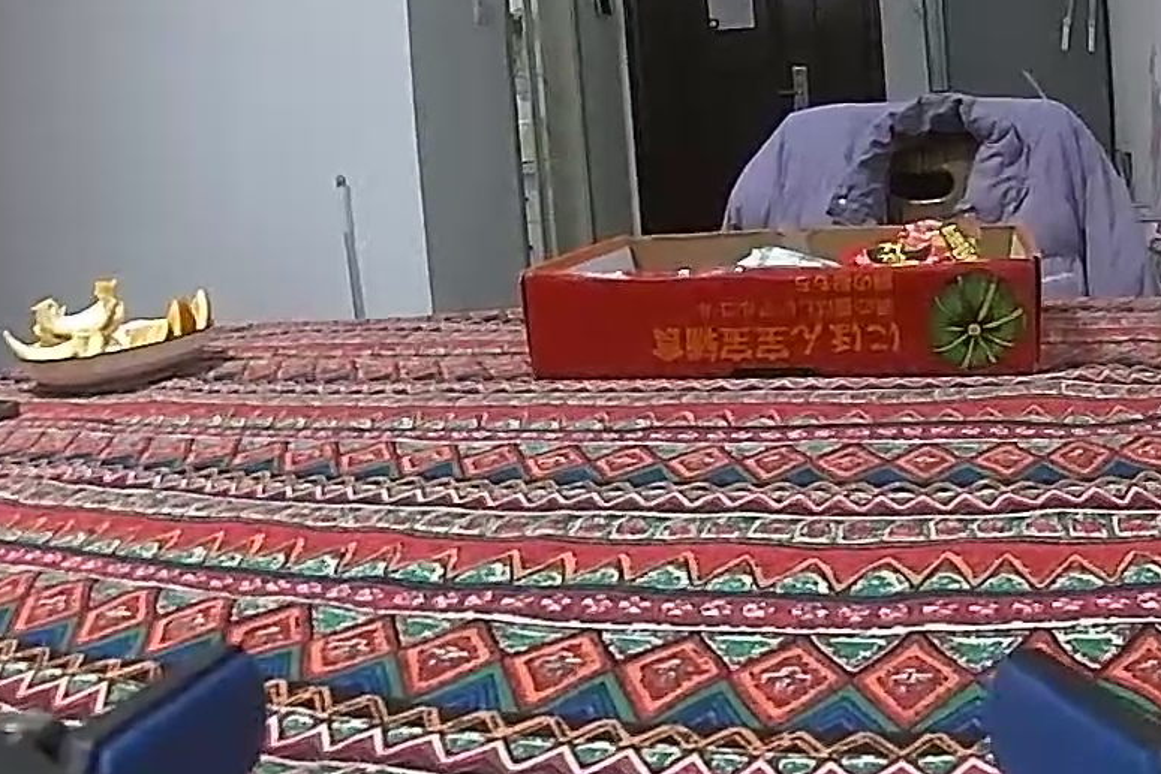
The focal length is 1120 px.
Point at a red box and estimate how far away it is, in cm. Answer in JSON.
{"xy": [607, 309], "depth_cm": 70.5}
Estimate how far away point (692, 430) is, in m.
0.582
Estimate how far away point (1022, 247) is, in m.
0.733
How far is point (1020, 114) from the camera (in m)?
1.419
